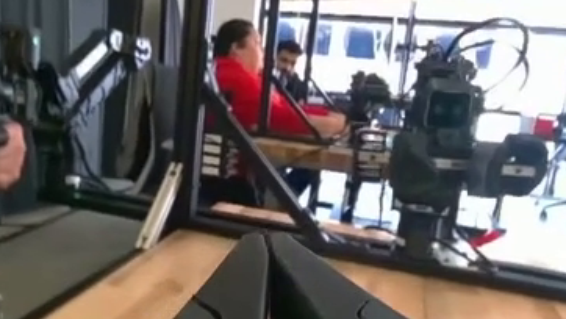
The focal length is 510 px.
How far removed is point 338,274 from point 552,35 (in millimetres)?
4288

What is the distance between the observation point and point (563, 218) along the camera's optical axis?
3.84 metres

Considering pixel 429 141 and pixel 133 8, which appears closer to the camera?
pixel 429 141

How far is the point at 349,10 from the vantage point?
4006 mm

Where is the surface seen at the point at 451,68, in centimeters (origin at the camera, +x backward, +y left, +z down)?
(-58.8, -18.4, -10.1)

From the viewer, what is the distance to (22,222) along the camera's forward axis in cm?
294.5

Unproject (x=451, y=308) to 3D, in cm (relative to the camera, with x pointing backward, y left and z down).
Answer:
(-63.3, -20.1, 18.1)

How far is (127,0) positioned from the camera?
11.630ft

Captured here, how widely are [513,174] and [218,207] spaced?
0.51 metres

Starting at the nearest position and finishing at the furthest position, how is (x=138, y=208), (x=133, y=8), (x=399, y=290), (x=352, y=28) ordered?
(x=399, y=290) < (x=138, y=208) < (x=133, y=8) < (x=352, y=28)

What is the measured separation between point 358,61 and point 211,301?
4030 millimetres

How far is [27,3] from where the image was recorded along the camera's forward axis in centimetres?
284.5

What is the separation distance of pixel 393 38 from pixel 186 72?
11.321 feet

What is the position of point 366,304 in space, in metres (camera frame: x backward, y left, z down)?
(-0.075, -0.012, 0.021)

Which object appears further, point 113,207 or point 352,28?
point 352,28

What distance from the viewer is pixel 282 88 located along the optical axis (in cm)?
198.2

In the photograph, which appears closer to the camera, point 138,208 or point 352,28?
point 138,208

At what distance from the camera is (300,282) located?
0.08m

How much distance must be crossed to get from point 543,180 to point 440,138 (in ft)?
0.35

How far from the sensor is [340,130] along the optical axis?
195.3cm

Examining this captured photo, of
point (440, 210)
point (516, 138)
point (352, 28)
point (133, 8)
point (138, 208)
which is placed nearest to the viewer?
point (516, 138)

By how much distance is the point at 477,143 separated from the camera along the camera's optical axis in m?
0.55
